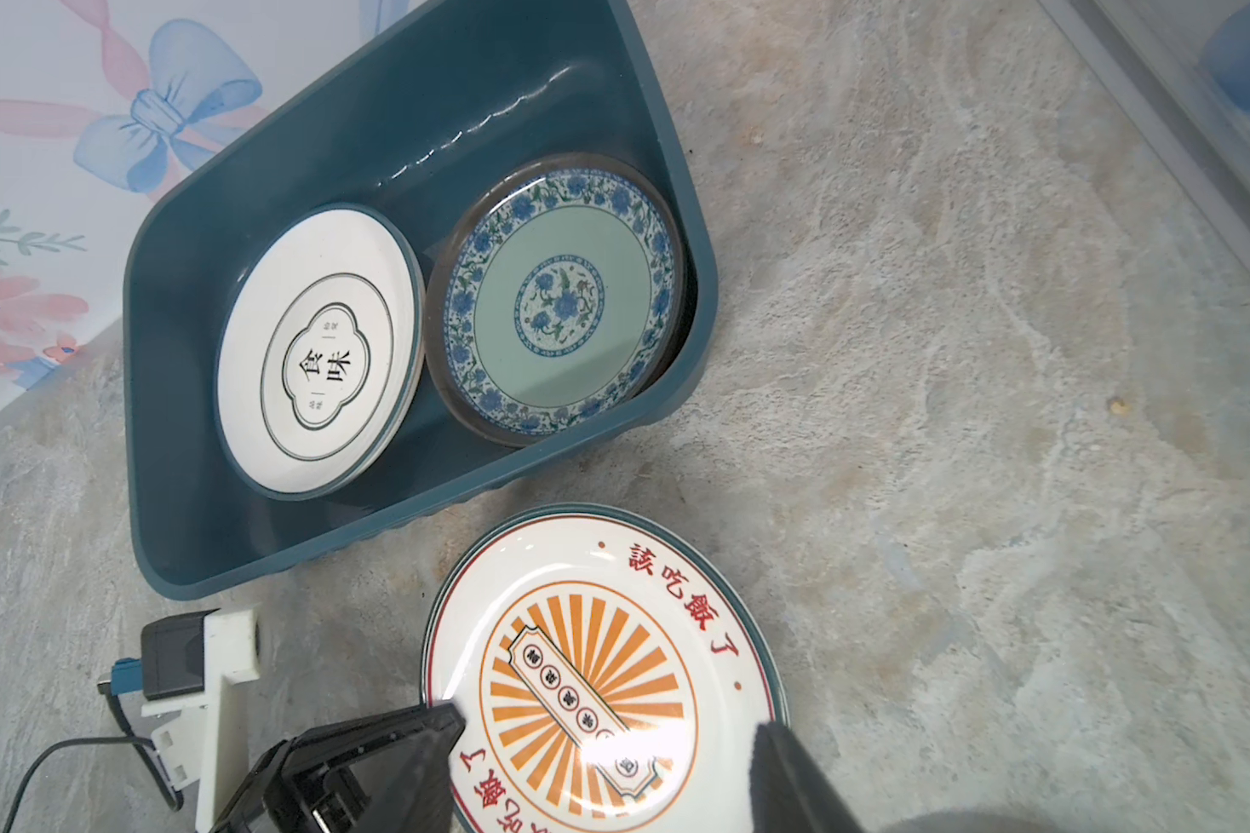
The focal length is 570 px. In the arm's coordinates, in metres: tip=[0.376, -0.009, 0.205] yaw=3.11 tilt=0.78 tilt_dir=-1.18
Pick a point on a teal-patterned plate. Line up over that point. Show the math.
Teal-patterned plate: pixel (554, 290)
Where the gripper would land: (731, 651)
Error right in the image ≈ -0.082 m
Error up in the image ≈ 0.174 m
Image right, in the arm's axes = (cos(yaw), sin(yaw)) = (cos(3.11), sin(3.11)) = (-1.000, 0.032)
Image up, in the arm's axes = (-sin(yaw), cos(yaw)) = (-0.032, -1.000)
Move = error right × image right + error up × image up = -0.082 × (-1.000, 0.032) + 0.174 × (-0.032, -1.000) = (0.076, -0.177) m
New position = tip + move = (0.376, -0.009) + (0.076, -0.177) = (0.452, -0.186) m
Length of the move = √(0.076² + (-0.177)²) = 0.193 m
Lined up before moving (within 0.02 m)? 0.193 ≥ 0.02, so no
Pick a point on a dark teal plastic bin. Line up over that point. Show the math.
Dark teal plastic bin: pixel (508, 74)
Where the gripper would land: (731, 651)
Error right in the image ≈ -0.108 m
Error up in the image ≈ 0.306 m
Image right, in the arm's axes = (cos(yaw), sin(yaw)) = (cos(3.11), sin(3.11)) = (-1.000, 0.032)
Image up, in the arm's axes = (-sin(yaw), cos(yaw)) = (-0.032, -1.000)
Move = error right × image right + error up × image up = -0.108 × (-1.000, 0.032) + 0.306 × (-0.032, -1.000) = (0.098, -0.309) m
New position = tip + move = (0.376, -0.009) + (0.098, -0.309) = (0.474, -0.318) m
Length of the move = √(0.098² + (-0.309)²) = 0.324 m
Lined up before moving (within 0.02 m)? 0.324 ≥ 0.02, so no
